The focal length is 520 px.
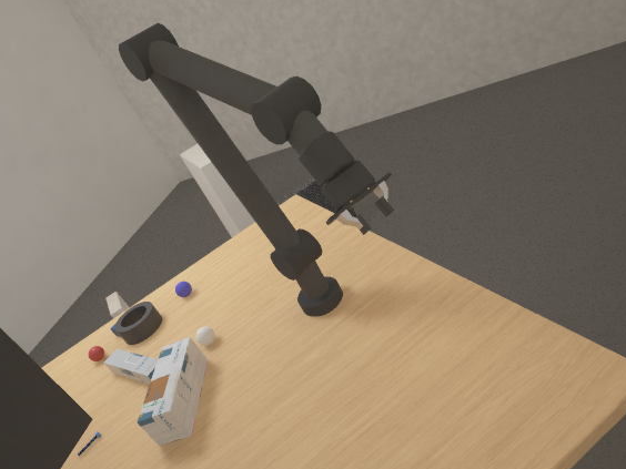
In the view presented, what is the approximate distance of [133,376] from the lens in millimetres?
1179

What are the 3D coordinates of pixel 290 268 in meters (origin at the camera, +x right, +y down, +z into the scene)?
(-0.045, 0.069, 1.027)

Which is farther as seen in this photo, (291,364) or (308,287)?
(308,287)

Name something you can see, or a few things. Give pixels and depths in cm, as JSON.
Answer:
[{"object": "box", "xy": [173, 393], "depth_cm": 96.8}]

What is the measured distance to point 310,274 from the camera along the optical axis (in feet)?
3.474

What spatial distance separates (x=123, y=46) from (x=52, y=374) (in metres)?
0.936

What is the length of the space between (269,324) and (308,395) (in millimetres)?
257

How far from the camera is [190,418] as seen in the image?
98.3 cm

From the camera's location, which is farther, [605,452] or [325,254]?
[605,452]

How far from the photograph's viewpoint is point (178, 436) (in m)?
0.966

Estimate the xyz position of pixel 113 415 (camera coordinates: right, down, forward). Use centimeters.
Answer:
(-43.5, 39.6, 112.2)

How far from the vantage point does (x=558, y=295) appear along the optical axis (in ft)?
6.639

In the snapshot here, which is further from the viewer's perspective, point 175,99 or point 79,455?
point 79,455

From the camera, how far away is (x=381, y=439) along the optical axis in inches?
30.85

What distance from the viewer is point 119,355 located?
48.74 inches

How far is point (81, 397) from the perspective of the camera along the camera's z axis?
1.234 m

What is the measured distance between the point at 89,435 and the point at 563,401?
935 millimetres

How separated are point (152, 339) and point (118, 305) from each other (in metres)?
1.431
